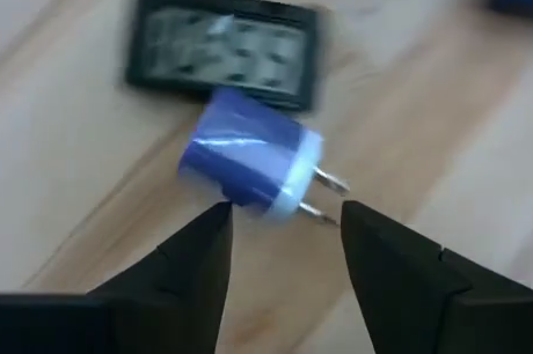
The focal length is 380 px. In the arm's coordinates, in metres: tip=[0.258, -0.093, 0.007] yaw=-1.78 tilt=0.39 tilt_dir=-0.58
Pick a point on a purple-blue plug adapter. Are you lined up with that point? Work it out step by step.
Purple-blue plug adapter: at (250, 162)
Going straight down, the gripper lands at: (290, 215)
Offset right in the picture ~ -0.011 m
Offset up in the picture ~ 0.015 m
Picture right, in the arm's axes = (cos(yaw), sin(yaw)) = (cos(-1.78), sin(-1.78)) = (-0.208, -0.978)
Picture up, in the arm's axes = (-sin(yaw), cos(yaw)) = (0.978, -0.208)
Move = offset right * picture right + offset up * picture up = -0.011 * (-0.208, -0.978) + 0.015 * (0.978, -0.208) = (0.017, 0.008) m
Target = tip + move = (0.258, -0.093) + (0.017, 0.008) = (0.275, -0.085) m
Distance to move = sqrt(0.017**2 + 0.008**2) = 0.019 m
Lined up (within 0.02 m)? 0.019 < 0.02, so yes
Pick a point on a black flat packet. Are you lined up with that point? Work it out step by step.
Black flat packet: at (224, 48)
Going straight down, the gripper lands at: (290, 215)
Offset right in the picture ~ -0.018 m
Offset up in the picture ~ 0.051 m
Picture right, in the arm's axes = (cos(yaw), sin(yaw)) = (cos(-1.78), sin(-1.78)) = (-0.208, -0.978)
Picture up, in the arm's axes = (-sin(yaw), cos(yaw)) = (0.978, -0.208)
Move = offset right * picture right + offset up * picture up = -0.018 * (-0.208, -0.978) + 0.051 * (0.978, -0.208) = (0.054, 0.007) m
Target = tip + move = (0.258, -0.093) + (0.054, 0.007) = (0.312, -0.086) m
Distance to move = sqrt(0.054**2 + 0.007**2) = 0.054 m
Lined up (within 0.02 m)? 0.054 >= 0.02, so no
